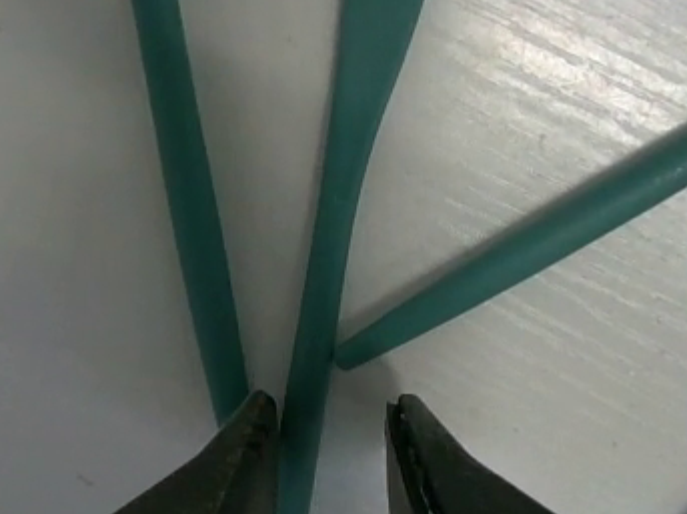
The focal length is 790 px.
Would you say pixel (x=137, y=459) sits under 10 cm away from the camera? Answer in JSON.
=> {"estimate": false}
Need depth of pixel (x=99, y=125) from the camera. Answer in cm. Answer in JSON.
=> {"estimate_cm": 14.1}
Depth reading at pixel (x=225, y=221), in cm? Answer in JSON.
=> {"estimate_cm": 14.5}
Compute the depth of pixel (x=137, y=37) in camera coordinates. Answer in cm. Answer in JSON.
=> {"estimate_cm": 13.7}
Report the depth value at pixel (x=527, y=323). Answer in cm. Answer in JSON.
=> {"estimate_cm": 14.9}
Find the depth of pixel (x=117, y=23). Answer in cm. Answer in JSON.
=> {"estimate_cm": 13.6}
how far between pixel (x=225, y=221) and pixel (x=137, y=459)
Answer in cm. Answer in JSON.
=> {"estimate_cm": 5.4}
